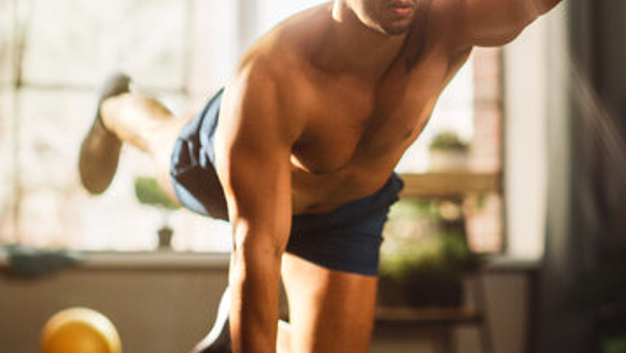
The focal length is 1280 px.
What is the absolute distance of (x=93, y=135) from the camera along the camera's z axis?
11.3 feet

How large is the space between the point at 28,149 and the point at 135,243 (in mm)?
562

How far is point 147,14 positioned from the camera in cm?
527

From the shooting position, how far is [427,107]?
2460mm

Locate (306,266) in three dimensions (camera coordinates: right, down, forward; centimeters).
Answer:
(-1, 21, 304)

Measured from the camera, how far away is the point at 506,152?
5716mm

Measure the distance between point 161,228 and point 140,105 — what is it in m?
1.71

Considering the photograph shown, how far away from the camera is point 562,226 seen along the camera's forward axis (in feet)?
17.6

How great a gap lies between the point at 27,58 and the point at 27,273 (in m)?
0.90

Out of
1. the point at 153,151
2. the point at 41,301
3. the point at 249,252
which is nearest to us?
the point at 249,252

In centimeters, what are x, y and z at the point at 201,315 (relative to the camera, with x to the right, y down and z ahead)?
(-43, 54, 501)

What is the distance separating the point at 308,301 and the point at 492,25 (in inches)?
40.2

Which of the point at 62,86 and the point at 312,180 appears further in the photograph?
the point at 62,86

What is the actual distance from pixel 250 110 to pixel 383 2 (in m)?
0.32

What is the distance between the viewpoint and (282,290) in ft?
16.8

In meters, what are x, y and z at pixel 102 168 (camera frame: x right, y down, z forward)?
(-0.56, -0.02, 3.45)

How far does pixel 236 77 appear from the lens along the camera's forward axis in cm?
235

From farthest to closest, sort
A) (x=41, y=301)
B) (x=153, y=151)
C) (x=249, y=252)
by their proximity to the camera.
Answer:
1. (x=41, y=301)
2. (x=153, y=151)
3. (x=249, y=252)

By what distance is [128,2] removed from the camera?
17.3 ft

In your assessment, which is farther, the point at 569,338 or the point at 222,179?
the point at 569,338

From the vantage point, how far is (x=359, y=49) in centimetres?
235

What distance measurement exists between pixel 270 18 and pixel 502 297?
155 cm

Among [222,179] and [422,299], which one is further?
[422,299]
